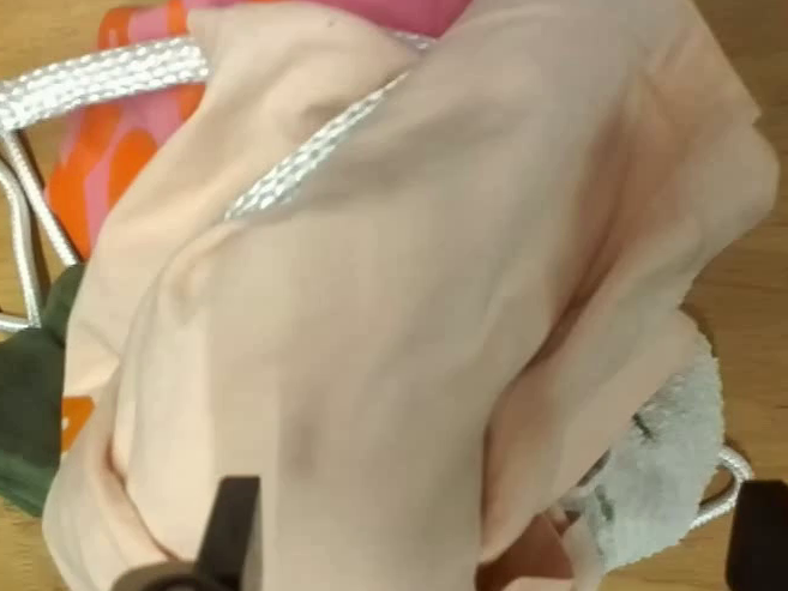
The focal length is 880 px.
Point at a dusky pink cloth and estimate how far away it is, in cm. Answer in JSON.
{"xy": [396, 344], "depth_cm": 19.4}
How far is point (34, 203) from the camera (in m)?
0.32
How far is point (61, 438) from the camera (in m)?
0.28
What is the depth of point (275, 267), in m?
0.19
